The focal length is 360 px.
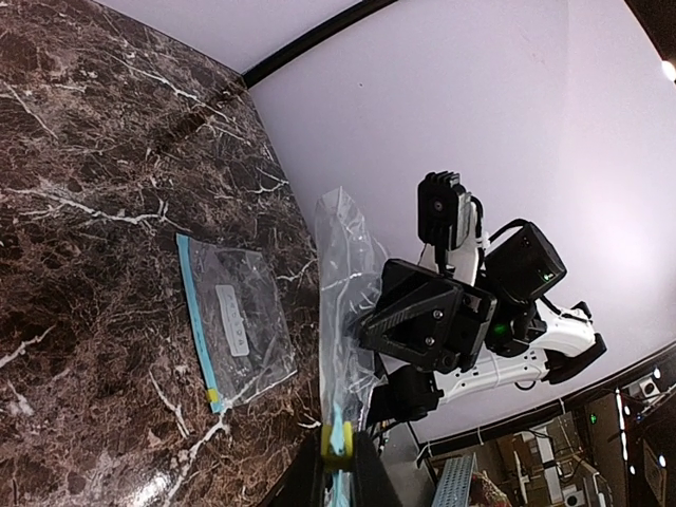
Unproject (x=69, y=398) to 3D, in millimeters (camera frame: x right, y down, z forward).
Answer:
(-193, 107, 207)

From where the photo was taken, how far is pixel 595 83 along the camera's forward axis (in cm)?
57.5

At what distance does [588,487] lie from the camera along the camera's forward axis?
52.1cm

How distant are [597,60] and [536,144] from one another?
26.8cm

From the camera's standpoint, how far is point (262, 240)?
0.563 m

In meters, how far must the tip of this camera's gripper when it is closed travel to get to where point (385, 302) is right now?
0.160

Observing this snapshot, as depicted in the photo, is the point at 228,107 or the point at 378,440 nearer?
the point at 378,440

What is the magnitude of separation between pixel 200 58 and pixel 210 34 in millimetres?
68

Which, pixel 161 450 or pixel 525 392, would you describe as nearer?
pixel 161 450

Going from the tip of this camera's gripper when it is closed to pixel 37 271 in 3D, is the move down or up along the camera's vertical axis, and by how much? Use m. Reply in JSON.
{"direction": "up", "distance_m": 0.041}

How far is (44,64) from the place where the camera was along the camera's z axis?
0.899 feet

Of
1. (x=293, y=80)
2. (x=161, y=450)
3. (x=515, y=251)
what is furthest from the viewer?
(x=293, y=80)

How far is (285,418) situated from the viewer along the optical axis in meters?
0.427

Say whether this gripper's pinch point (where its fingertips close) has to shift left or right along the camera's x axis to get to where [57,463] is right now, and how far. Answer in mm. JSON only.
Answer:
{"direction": "left", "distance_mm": 192}

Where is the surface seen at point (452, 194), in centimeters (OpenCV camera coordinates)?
(8.6, -4.2, 23.9)

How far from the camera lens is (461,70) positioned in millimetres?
679

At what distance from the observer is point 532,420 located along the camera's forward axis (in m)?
0.665

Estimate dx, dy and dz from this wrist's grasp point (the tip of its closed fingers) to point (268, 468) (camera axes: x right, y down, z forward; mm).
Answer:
(-70, 187, 265)

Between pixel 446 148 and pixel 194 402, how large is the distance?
2.160 feet

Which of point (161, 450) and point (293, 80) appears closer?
point (161, 450)

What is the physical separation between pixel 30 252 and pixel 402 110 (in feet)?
2.368

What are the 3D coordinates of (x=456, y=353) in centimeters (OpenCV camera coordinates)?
(9.6, 7.4, 25.3)

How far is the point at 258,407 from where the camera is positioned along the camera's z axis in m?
0.392

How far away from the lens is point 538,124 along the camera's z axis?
2.088 ft

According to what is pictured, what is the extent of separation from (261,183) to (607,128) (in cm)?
73.1

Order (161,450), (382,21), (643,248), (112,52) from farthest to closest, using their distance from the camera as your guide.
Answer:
(382,21)
(643,248)
(112,52)
(161,450)

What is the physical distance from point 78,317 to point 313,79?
2.443ft
